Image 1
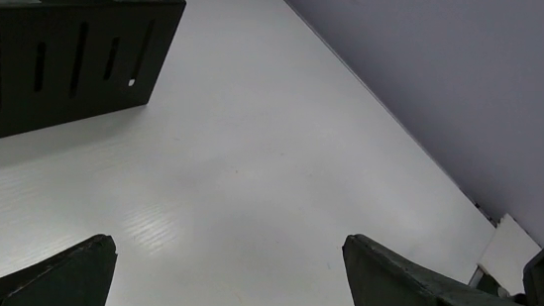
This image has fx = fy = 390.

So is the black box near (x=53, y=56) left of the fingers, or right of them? Left
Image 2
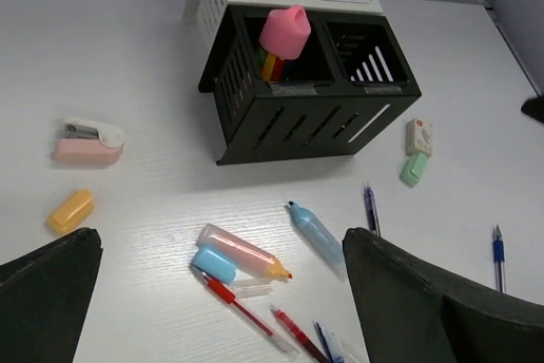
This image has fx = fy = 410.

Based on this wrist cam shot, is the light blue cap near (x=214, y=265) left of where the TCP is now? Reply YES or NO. YES
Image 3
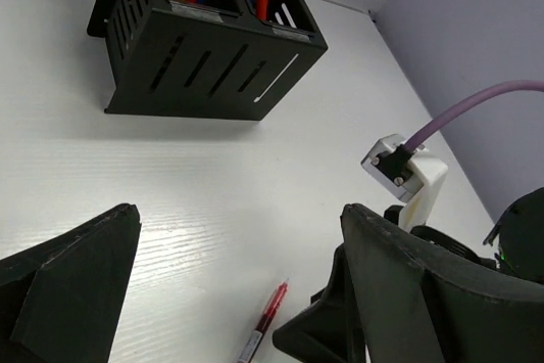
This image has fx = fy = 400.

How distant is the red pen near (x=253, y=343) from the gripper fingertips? About 8.7 inches
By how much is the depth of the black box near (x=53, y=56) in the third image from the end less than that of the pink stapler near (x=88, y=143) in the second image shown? 4.3 inches
